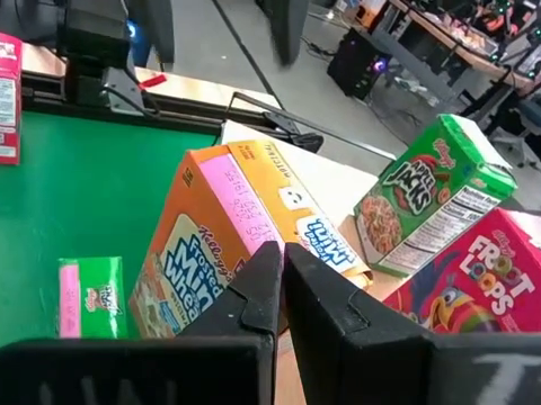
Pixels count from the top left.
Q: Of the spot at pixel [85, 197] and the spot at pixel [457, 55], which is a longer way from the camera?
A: spot at pixel [457, 55]
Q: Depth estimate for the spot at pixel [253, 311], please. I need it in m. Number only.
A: 0.066
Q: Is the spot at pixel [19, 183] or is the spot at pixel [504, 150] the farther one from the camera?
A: spot at pixel [504, 150]
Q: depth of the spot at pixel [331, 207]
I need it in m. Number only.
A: 0.361
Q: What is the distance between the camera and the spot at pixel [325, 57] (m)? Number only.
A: 4.003
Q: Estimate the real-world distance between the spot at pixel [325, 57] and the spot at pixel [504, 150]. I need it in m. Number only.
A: 2.210
